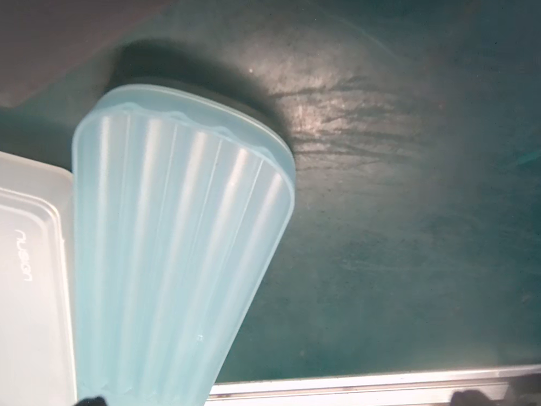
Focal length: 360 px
Prompt: Which one is less deep in the scene, pixel (40, 358) or the blue case seen at (169, 268)? Reply in plain English.
Response: It looks like the blue case seen at (169, 268) is nearer.

Prompt: Give the depth of pixel (66, 369) relative to the camera. Use metres. Reply in plain English.
Response: 0.183 metres or so.

Prompt: Between pixel (338, 67) and pixel (494, 280), what's closest to the camera? Reply in plain English.
Response: Pixel (338, 67) is the nearer one.

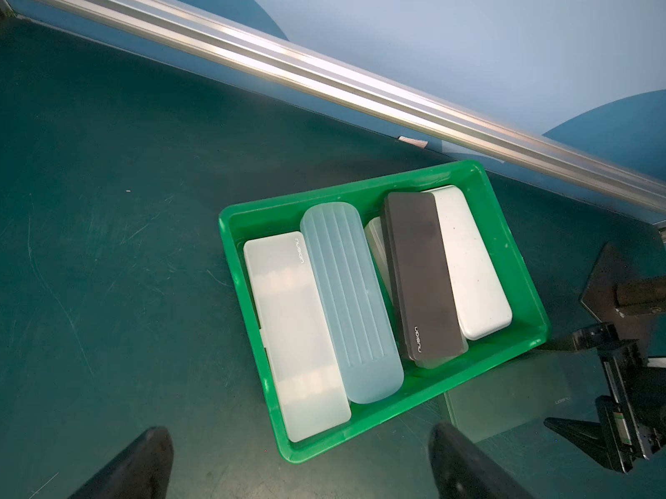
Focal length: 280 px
Prompt: Which one is less deep in the scene, the frosted white case seen at (292, 337) or the storage box seen at (339, 191)? Reply in plain English.
Response: It looks like the frosted white case is nearer.

Prompt: Give the depth of the pale blue ribbed case seen at (348, 302) relative to the camera. Use metres. Reply in plain English.
Response: 0.315 metres or so.

Prompt: Between pixel (177, 337) and pixel (428, 421), what's closest to the camera? Reply in plain English.
Response: Pixel (177, 337) is the nearer one.

